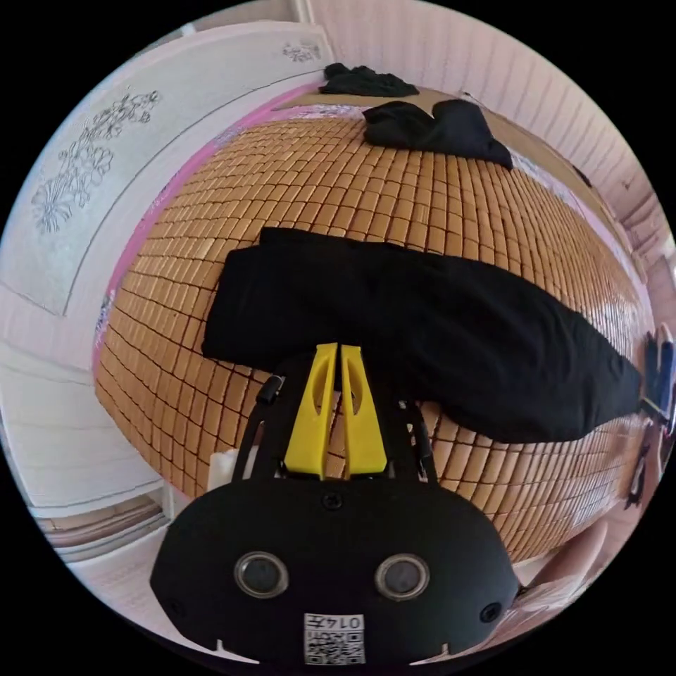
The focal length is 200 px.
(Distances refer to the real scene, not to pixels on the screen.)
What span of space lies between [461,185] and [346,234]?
29.8 centimetres

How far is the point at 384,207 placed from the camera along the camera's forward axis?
0.901ft

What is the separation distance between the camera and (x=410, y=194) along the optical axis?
280 millimetres

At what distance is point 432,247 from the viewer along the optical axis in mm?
256

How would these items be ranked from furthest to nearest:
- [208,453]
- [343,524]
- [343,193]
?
[343,193]
[208,453]
[343,524]

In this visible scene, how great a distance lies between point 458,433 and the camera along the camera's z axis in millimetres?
201

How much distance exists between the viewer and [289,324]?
23.0cm

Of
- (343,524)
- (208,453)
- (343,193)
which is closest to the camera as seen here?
(343,524)

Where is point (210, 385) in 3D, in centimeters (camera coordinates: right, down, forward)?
(-18.0, 5.5, 23.8)

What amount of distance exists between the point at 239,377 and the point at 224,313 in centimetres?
8.7

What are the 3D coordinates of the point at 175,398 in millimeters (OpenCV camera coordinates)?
(-256, 81, 239)

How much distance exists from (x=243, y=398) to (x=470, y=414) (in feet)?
0.911

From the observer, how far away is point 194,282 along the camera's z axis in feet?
0.890

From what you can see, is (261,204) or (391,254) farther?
(261,204)

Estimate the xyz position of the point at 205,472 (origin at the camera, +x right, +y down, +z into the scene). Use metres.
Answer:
(-0.198, 0.186, 0.217)

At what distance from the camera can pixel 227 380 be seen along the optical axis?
238 mm

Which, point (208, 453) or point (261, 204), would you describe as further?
point (261, 204)

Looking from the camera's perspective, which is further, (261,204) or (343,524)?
(261,204)

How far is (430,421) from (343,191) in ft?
1.239

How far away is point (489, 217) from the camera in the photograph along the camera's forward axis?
26.7 cm

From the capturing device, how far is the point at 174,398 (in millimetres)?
239

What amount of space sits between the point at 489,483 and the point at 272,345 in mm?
340

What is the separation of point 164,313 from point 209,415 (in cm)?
20.7
